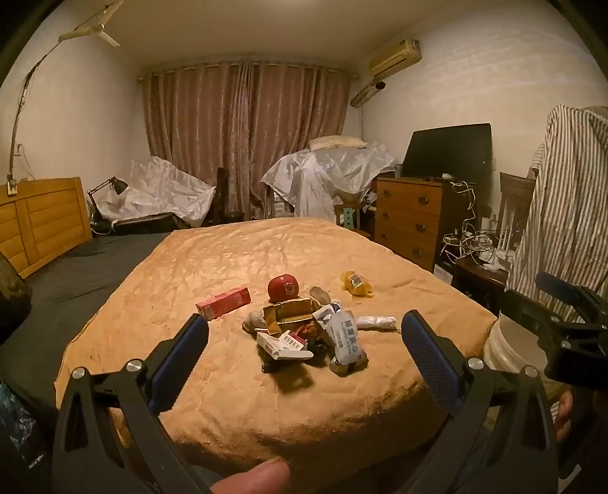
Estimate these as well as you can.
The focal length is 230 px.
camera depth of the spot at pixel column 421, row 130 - 1.736 m
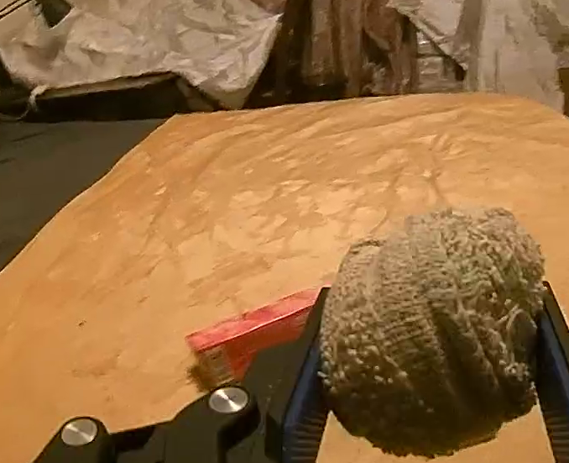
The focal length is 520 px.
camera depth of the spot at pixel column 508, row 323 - 0.091 m
